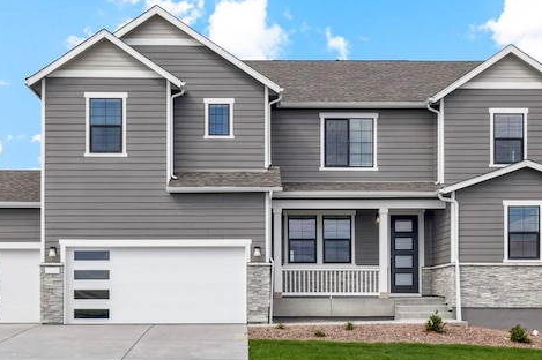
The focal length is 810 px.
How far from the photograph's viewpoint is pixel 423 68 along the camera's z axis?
84.3 feet

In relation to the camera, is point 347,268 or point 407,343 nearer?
point 407,343

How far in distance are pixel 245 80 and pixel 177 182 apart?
3.37 m

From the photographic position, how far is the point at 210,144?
21.0 m

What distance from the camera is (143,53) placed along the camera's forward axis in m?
21.3

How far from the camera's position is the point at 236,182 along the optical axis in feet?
64.9

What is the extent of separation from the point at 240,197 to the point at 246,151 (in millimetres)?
1616

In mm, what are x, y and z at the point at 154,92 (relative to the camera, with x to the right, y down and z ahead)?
(-2897, -2165, 20033)

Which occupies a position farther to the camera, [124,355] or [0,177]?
[0,177]

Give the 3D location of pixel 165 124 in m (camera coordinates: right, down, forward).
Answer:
(-2.61, -1.39, 20.01)

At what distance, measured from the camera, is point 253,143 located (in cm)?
2096

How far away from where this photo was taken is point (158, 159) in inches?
785

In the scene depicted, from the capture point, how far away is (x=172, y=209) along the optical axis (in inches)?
783

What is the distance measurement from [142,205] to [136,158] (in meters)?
1.18

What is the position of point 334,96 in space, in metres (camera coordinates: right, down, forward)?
(1.79, -2.36, 22.77)

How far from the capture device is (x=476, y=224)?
2057 centimetres

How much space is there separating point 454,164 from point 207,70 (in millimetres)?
7195

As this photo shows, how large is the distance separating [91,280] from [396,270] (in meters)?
8.54

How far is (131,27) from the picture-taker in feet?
69.5

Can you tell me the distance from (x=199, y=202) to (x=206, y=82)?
3366 millimetres

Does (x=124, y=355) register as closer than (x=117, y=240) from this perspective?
Yes
